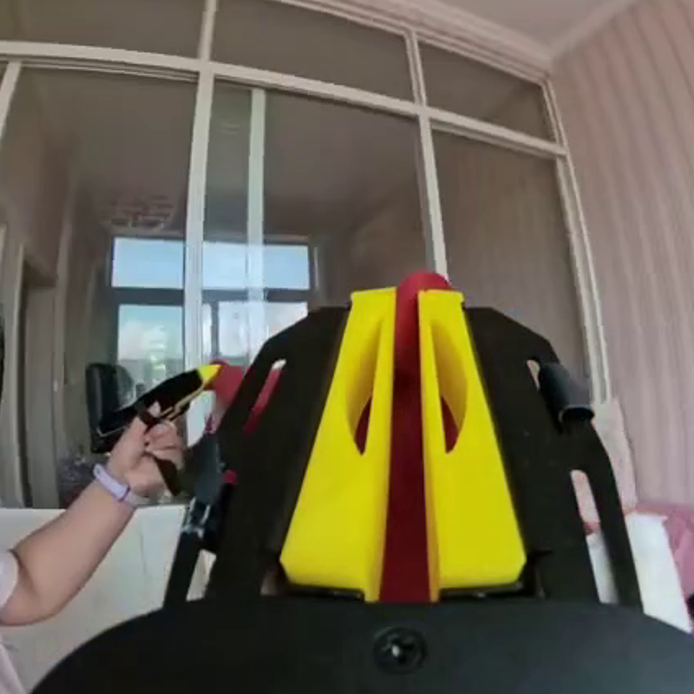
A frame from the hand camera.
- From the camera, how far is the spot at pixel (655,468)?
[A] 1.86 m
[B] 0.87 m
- [A]
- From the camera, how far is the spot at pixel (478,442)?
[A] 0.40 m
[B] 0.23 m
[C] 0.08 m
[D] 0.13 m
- [C]
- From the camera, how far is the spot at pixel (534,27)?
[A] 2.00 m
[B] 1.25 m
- [A]
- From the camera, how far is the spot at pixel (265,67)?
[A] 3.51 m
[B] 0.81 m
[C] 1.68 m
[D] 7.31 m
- [C]
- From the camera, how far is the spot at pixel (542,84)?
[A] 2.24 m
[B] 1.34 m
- [A]
